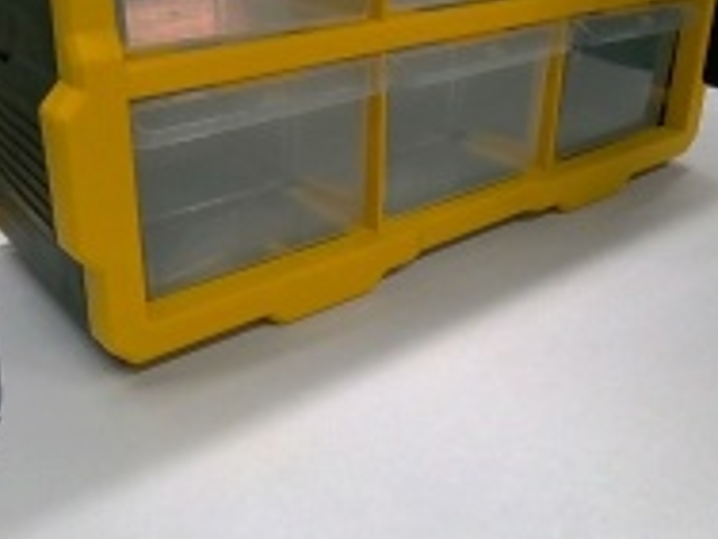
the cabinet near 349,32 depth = 0.32 m
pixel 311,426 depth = 0.29 m
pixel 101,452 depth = 0.28 m
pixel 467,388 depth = 0.32 m
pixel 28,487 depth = 0.26 m
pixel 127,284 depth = 0.29 m
